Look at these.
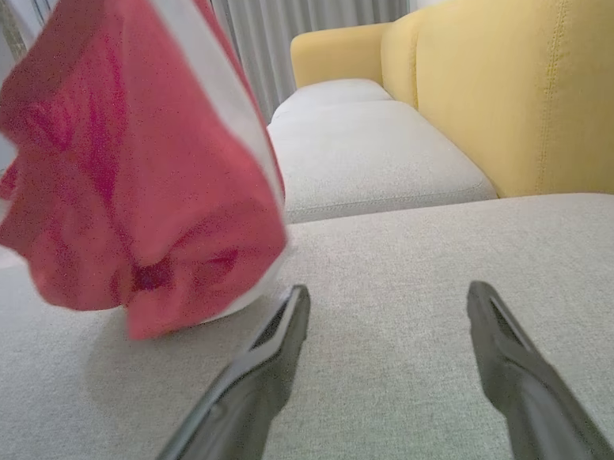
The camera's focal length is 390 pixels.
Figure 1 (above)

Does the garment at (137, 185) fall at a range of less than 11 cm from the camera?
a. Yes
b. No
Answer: b.
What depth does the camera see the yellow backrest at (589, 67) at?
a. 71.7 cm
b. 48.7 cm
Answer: b.
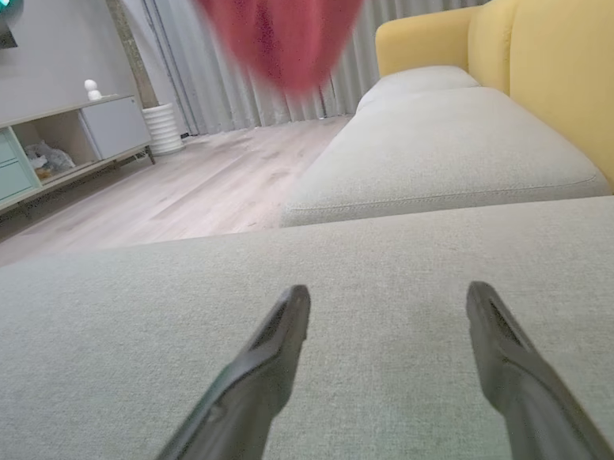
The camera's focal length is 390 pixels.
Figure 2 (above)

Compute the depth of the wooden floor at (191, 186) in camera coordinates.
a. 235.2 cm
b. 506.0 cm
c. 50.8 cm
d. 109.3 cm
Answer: a.
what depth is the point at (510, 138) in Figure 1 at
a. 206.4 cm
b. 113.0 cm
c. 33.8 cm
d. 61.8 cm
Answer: d.
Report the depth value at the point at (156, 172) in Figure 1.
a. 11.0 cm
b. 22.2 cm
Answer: b.
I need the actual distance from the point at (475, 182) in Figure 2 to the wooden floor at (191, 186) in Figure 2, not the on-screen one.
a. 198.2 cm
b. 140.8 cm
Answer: a.
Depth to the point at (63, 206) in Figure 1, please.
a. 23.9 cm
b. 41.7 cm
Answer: a.
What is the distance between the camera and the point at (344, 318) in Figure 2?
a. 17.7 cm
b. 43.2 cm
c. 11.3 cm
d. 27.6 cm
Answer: d.
